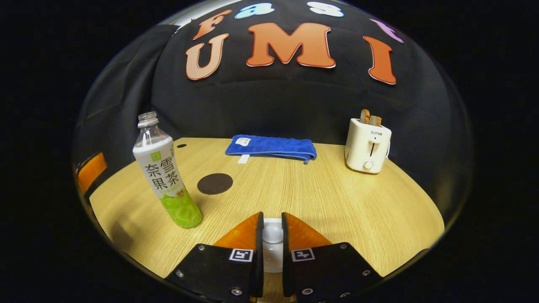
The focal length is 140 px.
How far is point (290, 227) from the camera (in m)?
0.11
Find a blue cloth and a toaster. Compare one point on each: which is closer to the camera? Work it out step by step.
Blue cloth: at (269, 148), depth ≈ 50.7 cm
Toaster: at (367, 145), depth ≈ 33.3 cm
Compare the depths: 33.3 < 50.7
Closer to the camera: toaster
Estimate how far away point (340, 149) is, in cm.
57.5
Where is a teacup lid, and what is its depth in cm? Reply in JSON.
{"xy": [272, 234], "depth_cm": 10.6}
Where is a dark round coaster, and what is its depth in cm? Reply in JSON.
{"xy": [214, 183], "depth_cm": 31.7}
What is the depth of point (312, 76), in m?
0.46
